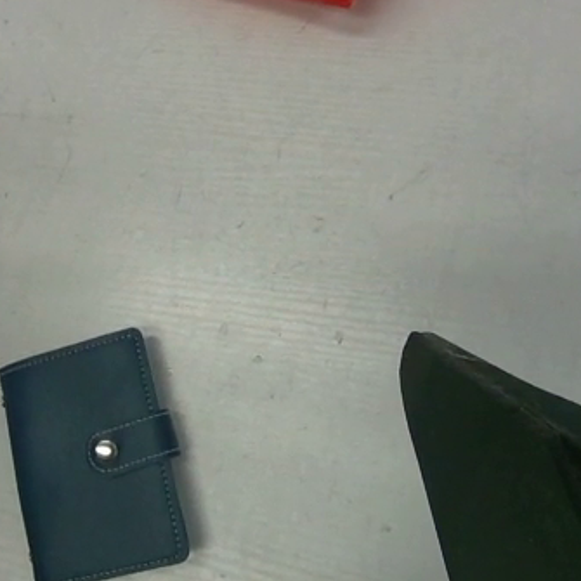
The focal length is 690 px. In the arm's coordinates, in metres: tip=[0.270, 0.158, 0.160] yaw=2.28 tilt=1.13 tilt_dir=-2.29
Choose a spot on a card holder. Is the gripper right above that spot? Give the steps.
Card holder: pixel (96, 444)
Going straight down, the gripper lands at: (308, 388)
Error right in the image ≈ -0.092 m
Error up in the image ≈ -0.026 m
Image right, in the arm's axes = (cos(yaw), sin(yaw)) = (cos(2.28), sin(2.28)) = (-0.651, 0.759)
Image up, in the arm's axes = (-sin(yaw), cos(yaw)) = (-0.759, -0.651)
Move = error right × image right + error up × image up = -0.092 × (-0.651, 0.759) + (-0.026) × (-0.759, -0.651) = (0.080, -0.053) m
Target = tip + move = (0.270, 0.158) + (0.080, -0.053) = (0.350, 0.105) m
Length of the move = √(0.080² + (-0.053)²) = 0.096 m
Lined up (within 0.02 m)? 0.096 ≥ 0.02, so no
